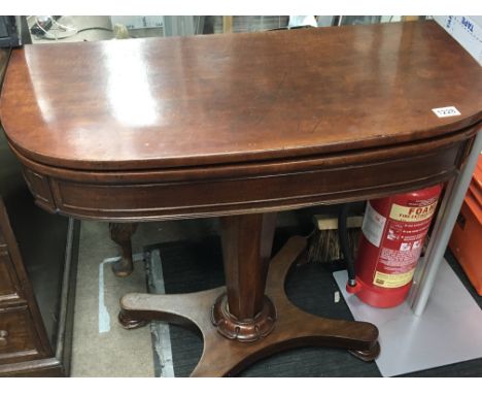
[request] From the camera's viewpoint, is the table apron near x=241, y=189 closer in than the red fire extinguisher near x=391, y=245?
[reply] Yes.
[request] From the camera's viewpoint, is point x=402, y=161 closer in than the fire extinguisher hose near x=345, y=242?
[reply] Yes.
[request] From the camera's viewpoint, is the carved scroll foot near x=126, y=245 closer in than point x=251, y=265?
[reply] No.
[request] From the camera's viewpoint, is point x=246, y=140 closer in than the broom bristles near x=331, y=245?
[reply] Yes.
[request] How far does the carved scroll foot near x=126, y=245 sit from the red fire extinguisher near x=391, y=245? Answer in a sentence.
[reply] Taking depth into account, the red fire extinguisher near x=391, y=245 and the carved scroll foot near x=126, y=245 are 0.83 meters apart.
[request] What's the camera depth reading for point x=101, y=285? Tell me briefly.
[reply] Point x=101, y=285 appears at a camera distance of 2.56 meters.
